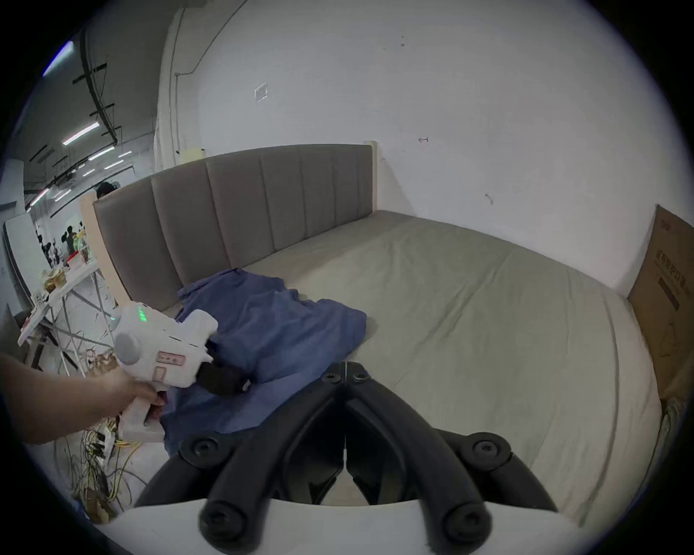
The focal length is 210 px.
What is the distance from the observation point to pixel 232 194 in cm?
49.6

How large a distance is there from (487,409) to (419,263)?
1.383 feet

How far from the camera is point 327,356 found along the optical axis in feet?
1.002

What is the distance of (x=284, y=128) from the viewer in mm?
1248

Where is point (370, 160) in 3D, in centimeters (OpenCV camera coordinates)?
(11.9, -59.4, 92.6)

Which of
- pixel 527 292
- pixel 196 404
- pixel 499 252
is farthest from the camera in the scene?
pixel 499 252

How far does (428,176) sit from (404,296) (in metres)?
0.703

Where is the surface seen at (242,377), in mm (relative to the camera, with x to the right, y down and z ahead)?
(-158, 150, 259)

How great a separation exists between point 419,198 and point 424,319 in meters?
0.754

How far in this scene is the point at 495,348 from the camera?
0.302 m

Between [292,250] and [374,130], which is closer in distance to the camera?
[292,250]

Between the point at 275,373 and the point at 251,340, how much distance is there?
76mm

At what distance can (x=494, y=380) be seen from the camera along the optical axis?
24.9cm

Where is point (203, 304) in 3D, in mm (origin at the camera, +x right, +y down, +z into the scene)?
(-348, 63, 417)

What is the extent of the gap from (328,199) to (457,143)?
622 mm

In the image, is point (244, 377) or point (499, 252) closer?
point (244, 377)

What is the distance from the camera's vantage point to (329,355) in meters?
0.306

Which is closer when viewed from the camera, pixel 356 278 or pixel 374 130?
pixel 356 278

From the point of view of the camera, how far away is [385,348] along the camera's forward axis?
0.330 meters

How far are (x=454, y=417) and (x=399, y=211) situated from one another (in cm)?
99.3

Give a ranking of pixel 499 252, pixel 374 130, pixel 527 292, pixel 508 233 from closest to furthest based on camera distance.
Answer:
pixel 527 292 → pixel 499 252 → pixel 508 233 → pixel 374 130

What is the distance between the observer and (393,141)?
0.862 metres

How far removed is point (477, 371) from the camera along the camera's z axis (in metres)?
0.271
